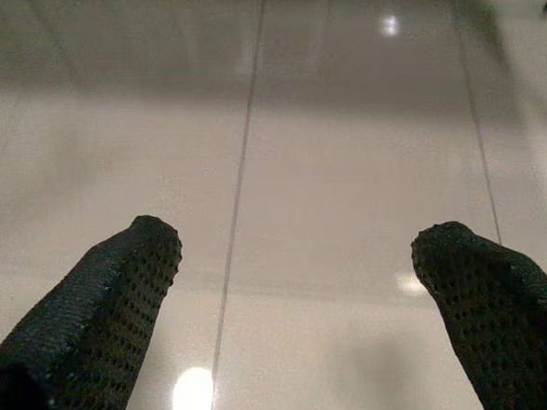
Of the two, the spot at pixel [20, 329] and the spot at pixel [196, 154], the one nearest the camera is the spot at pixel [20, 329].
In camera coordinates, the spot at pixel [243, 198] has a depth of 80.6 centimeters.
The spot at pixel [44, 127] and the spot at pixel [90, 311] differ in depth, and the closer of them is the spot at pixel [90, 311].
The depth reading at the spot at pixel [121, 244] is 7.7 centimeters.
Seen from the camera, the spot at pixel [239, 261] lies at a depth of 74.1 centimeters.
